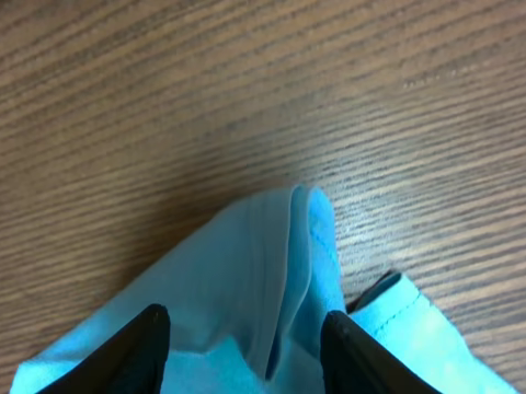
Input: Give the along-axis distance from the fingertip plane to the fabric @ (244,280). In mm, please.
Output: 24 millimetres
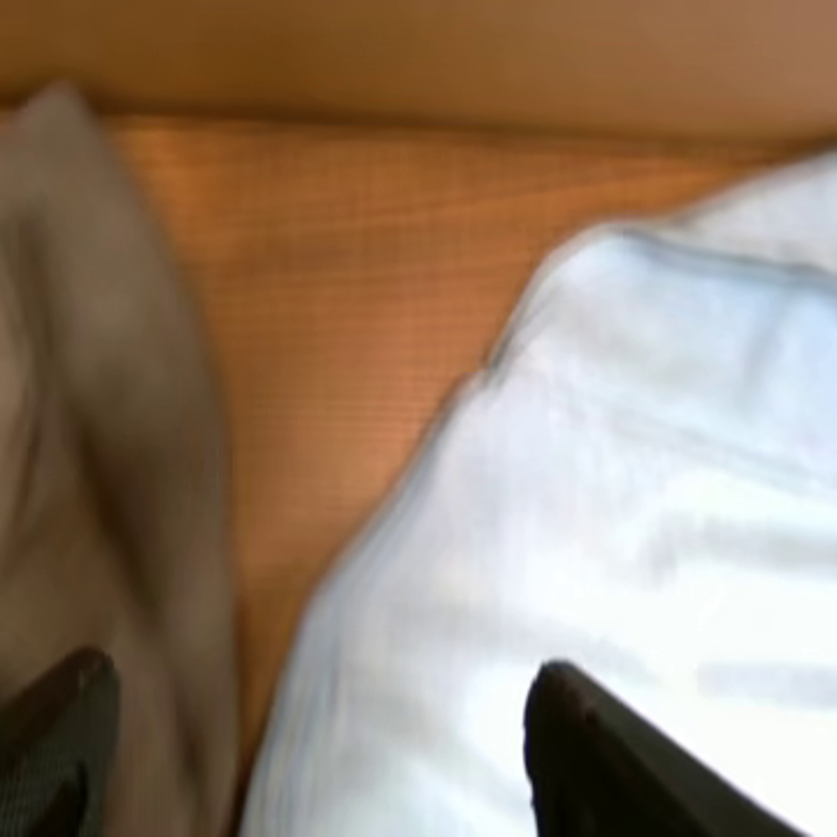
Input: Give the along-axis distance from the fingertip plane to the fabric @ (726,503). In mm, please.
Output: 131 millimetres
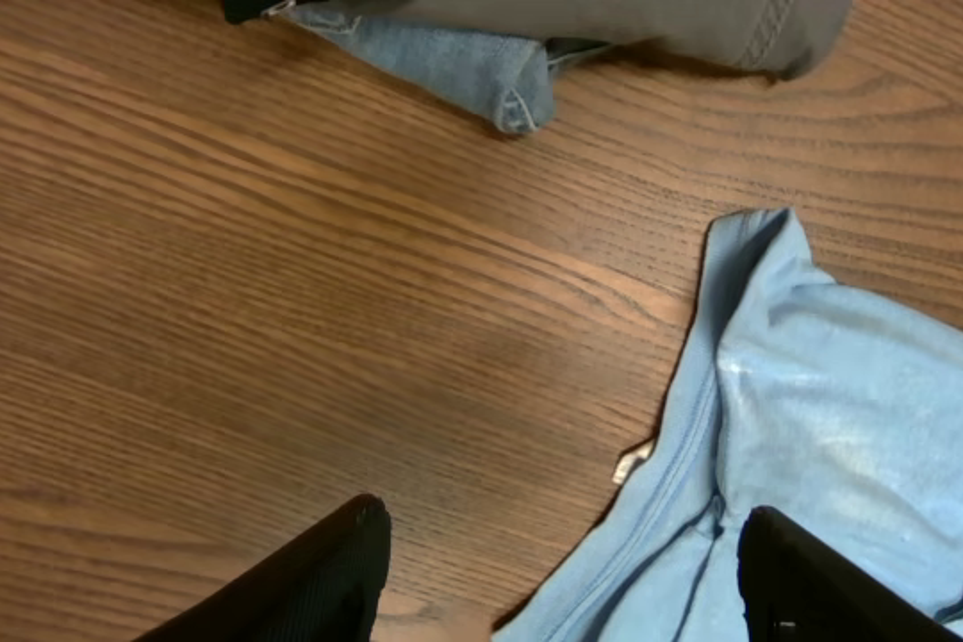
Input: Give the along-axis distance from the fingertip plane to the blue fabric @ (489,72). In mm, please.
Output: 141 millimetres
